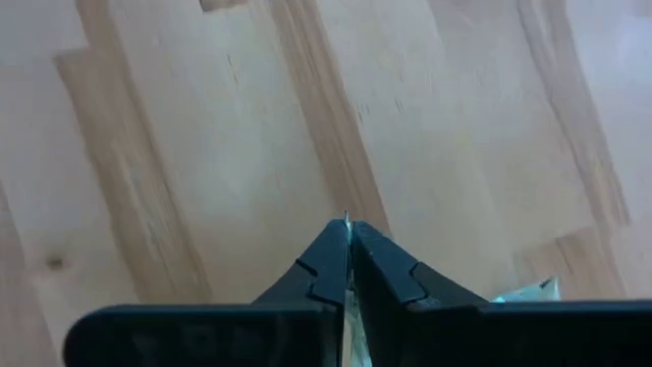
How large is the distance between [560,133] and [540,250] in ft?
0.16

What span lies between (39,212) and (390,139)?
0.436ft

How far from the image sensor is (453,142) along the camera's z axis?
0.13 metres

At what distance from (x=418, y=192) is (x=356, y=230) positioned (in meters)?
0.04

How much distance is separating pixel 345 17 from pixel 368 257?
9.7 cm

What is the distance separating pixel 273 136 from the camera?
0.13m

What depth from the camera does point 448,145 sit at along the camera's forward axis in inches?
5.22

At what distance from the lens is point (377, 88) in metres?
0.13

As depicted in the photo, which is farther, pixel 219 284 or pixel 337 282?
pixel 219 284

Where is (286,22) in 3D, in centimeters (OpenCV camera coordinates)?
(-1.4, -6.3, 12.9)

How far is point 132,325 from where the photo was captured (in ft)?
0.11

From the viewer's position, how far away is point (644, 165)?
5.49 inches

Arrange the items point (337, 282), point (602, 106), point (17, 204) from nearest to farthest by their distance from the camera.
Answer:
point (337, 282) → point (17, 204) → point (602, 106)

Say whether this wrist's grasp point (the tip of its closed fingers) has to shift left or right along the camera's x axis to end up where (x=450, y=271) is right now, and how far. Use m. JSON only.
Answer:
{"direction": "right", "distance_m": 0.040}

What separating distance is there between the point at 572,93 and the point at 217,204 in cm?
15.2

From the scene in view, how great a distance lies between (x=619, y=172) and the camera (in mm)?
138

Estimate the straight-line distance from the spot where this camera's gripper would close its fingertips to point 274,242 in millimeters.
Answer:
33

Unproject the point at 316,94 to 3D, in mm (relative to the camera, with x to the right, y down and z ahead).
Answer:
(-3, -35, 129)

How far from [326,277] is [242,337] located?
3.4 cm

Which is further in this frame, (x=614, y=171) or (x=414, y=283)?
(x=614, y=171)

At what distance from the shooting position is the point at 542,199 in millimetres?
135

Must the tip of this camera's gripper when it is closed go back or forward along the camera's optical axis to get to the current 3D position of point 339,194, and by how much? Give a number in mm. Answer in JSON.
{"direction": "forward", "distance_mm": 19}

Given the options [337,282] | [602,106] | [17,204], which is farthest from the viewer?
[602,106]

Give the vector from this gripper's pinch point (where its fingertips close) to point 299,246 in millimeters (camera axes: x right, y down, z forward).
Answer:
(-20, 5, 17)

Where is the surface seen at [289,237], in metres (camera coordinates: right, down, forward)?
(-0.013, 0.020, 0.126)

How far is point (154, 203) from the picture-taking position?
0.402 ft

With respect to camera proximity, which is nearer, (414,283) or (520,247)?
(414,283)
